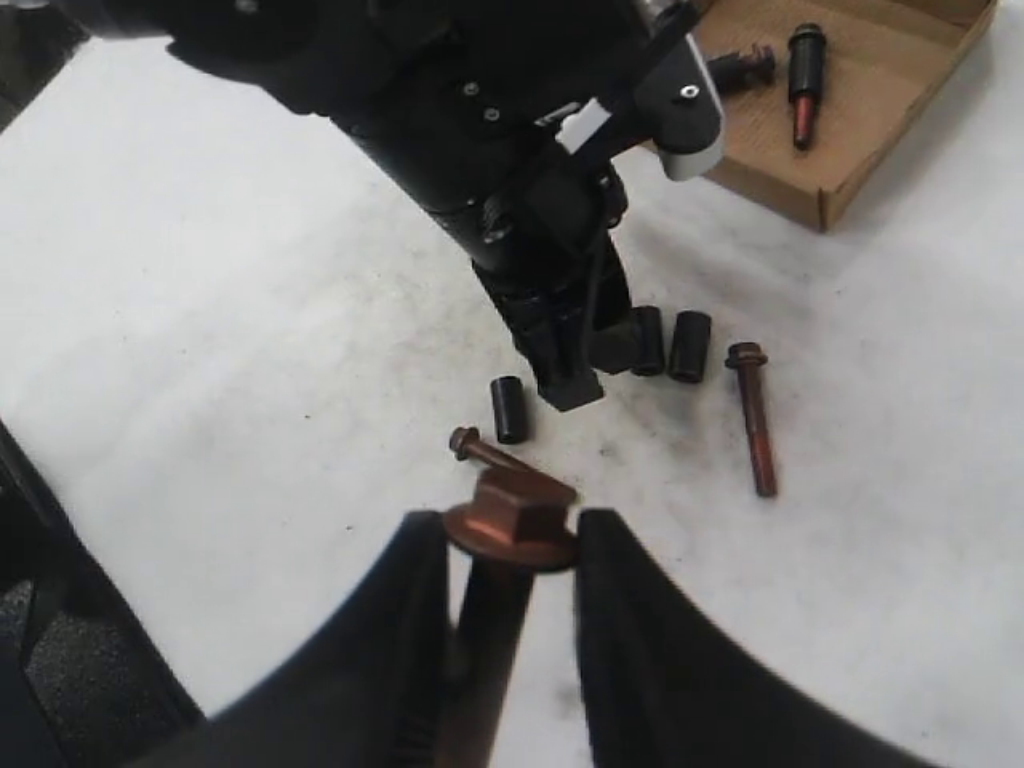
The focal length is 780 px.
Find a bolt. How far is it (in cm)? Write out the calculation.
Location: (748, 359)
Endpoints: (745, 342), (756, 489)
Span in the image = √((756 - 745)² + (489 - 342)²) = 147 px
Real span ≈ 7.2 cm
Depth = focal length · real span / span in the image = 780 · 7.2 / 147 = 38.2 cm
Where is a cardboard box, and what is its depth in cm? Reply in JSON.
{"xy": [893, 48], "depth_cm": 43.8}
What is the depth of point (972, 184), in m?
0.396
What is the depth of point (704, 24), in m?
0.490
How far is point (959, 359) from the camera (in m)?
0.368
